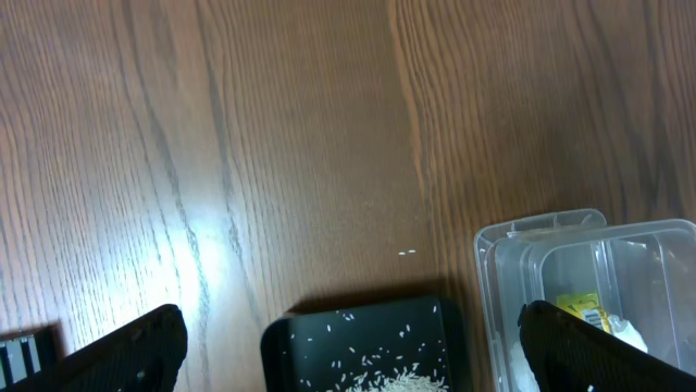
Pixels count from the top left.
point column 64, row 44 to the black tray @ column 276, row 338 straight line (centimetres): 36.5
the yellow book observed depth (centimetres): No yellow book in this image
